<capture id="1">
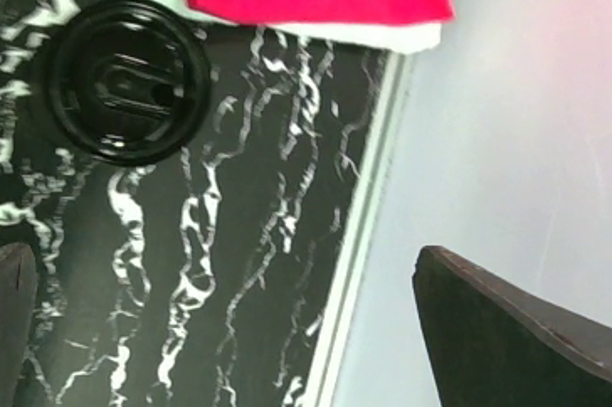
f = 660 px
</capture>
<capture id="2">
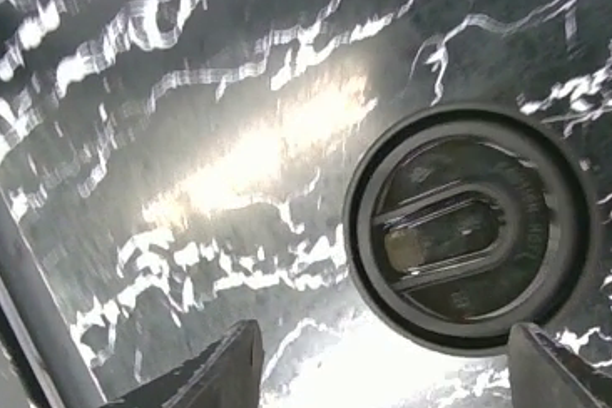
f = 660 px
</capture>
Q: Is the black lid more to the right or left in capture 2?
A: right
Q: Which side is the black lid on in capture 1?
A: left
